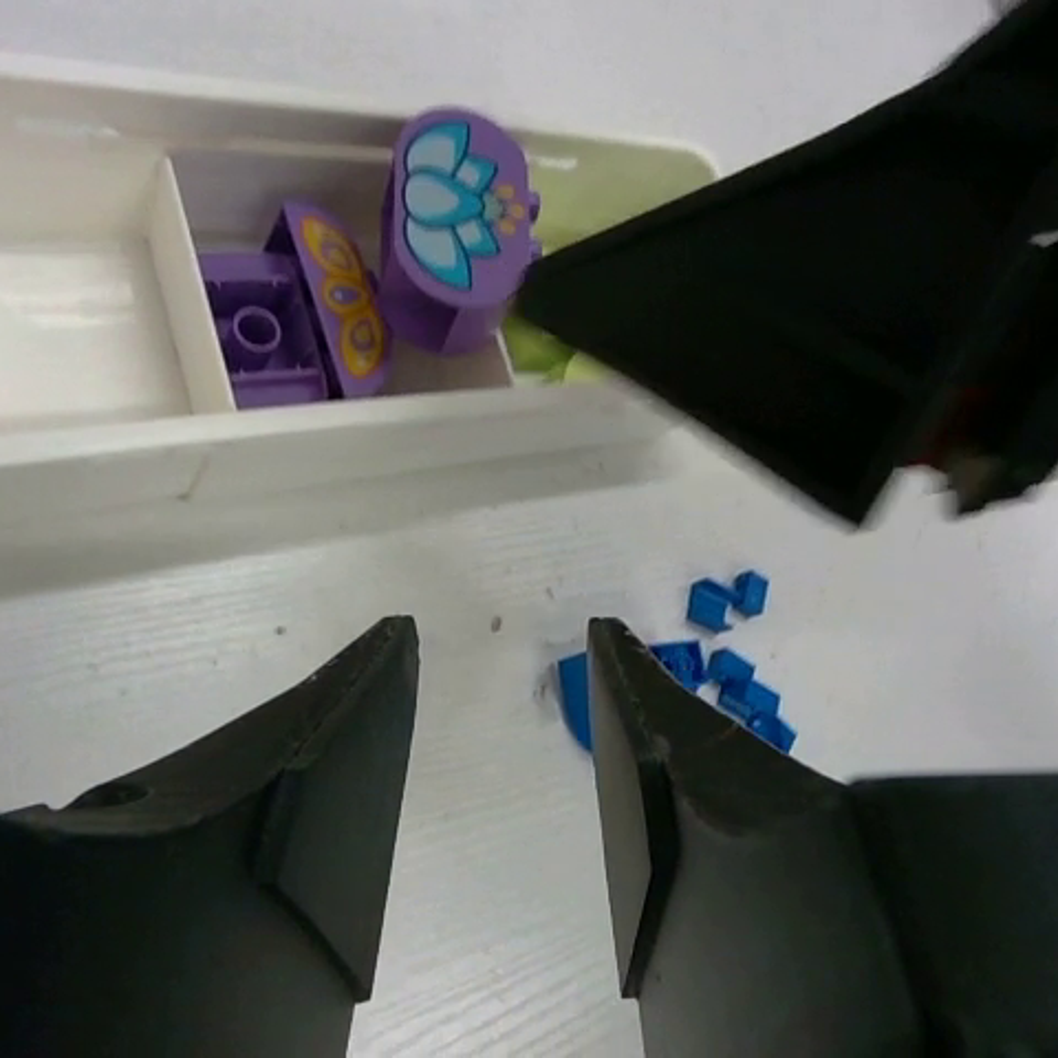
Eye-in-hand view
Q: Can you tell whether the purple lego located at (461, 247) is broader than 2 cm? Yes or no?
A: yes
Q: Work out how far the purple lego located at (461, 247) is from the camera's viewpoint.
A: ~0.231 m
